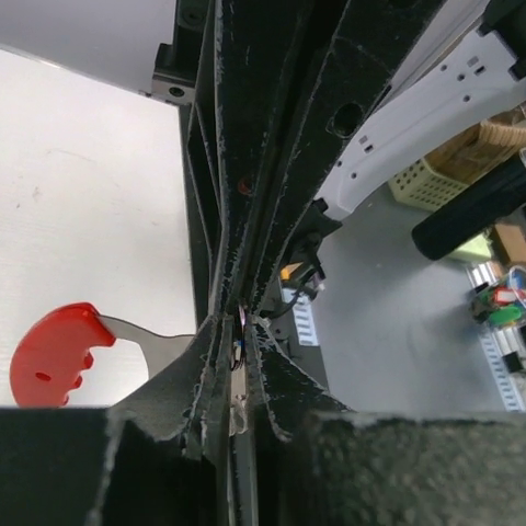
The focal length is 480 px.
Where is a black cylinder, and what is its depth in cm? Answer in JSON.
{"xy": [522, 175], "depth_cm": 65.7}
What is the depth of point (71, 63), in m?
0.61
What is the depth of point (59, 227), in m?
0.48
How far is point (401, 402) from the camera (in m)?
0.59
